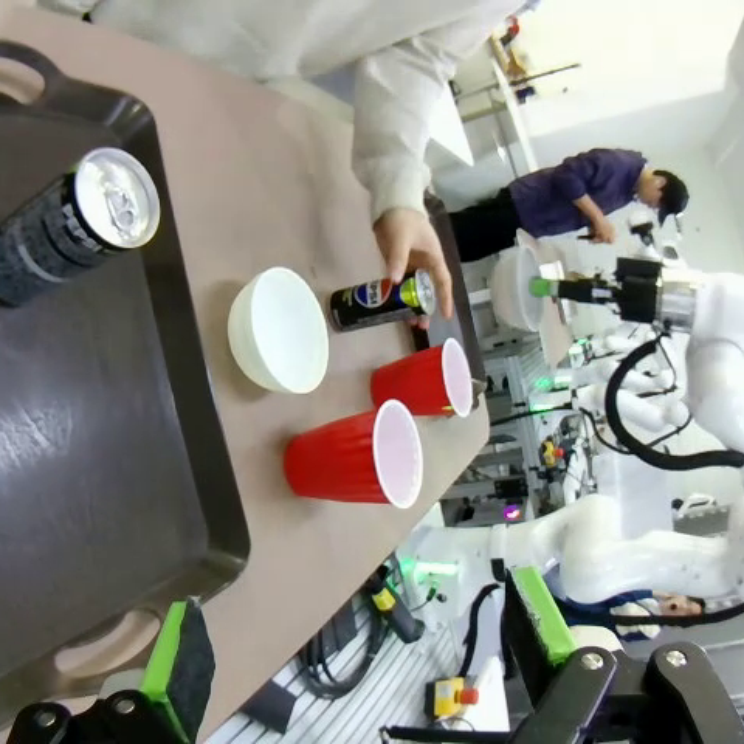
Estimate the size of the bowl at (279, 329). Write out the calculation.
Real span: about 10.9 cm
Edges: (278, 267), (278, 392)
Span in pixels = 392 - 267 = 125 px
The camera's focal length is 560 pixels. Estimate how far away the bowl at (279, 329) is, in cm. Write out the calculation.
Distance from the camera = focal length * real span / span in pixels = 560 * 10.9 / 125 = 48.8 cm
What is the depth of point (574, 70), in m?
3.112
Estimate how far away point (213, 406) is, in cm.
41.1
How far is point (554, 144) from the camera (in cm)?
352.2
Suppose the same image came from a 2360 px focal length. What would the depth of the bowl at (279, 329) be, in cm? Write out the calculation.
Distance from the camera = focal length * real span / span in pixels = 2360 * 10.9 / 125 = 205.8 cm
